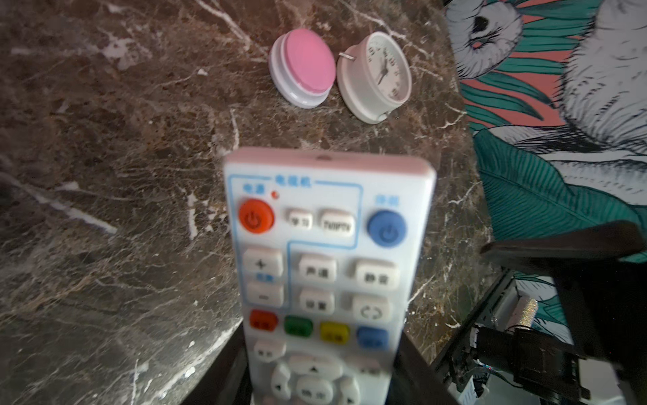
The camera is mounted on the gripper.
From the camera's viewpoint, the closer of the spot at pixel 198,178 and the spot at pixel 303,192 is the spot at pixel 303,192.
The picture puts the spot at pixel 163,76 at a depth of 21 cm.
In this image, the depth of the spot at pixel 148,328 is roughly 18 cm.
